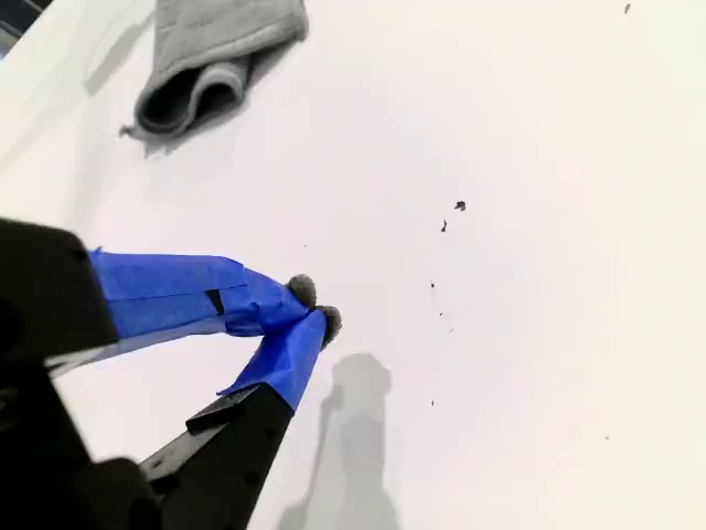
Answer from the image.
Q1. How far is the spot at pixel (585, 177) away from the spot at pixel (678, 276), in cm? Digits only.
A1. 3.9

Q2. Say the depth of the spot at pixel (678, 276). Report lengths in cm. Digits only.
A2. 12.7

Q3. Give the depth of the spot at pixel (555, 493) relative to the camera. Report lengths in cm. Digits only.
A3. 12.6

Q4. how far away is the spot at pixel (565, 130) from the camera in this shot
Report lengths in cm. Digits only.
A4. 15.8

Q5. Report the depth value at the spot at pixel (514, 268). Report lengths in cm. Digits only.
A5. 15.1

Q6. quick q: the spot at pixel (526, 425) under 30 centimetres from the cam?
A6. Yes

